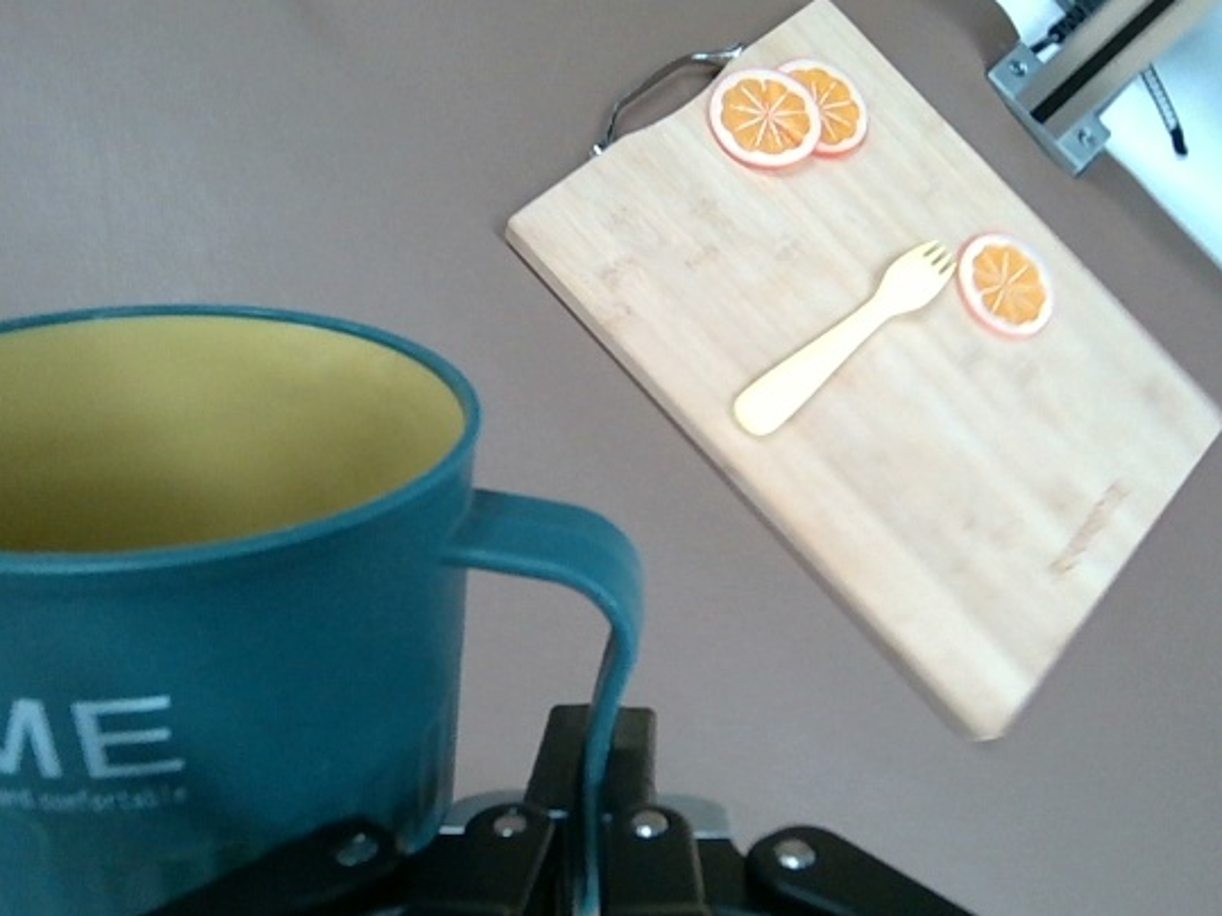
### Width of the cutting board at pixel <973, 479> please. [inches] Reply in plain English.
I'd estimate 12.7 inches.

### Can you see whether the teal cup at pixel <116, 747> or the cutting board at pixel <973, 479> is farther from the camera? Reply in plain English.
Probably the cutting board.

